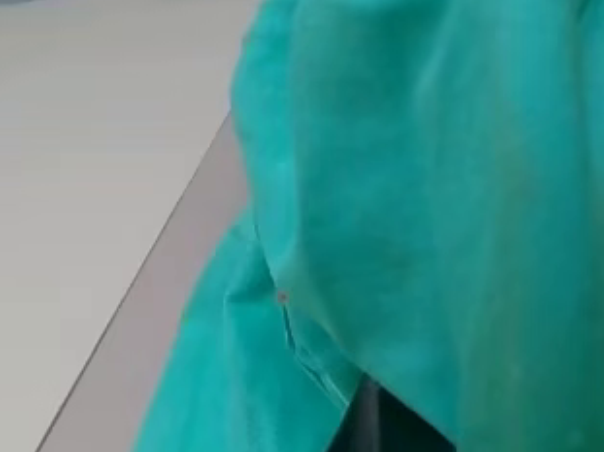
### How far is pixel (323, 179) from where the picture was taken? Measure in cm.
7.7 cm.

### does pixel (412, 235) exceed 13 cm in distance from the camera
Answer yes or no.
No.

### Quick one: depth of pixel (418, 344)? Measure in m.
0.068 m.

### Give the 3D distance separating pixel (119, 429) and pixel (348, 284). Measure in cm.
23.1 cm.

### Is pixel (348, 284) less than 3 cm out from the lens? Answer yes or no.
No.

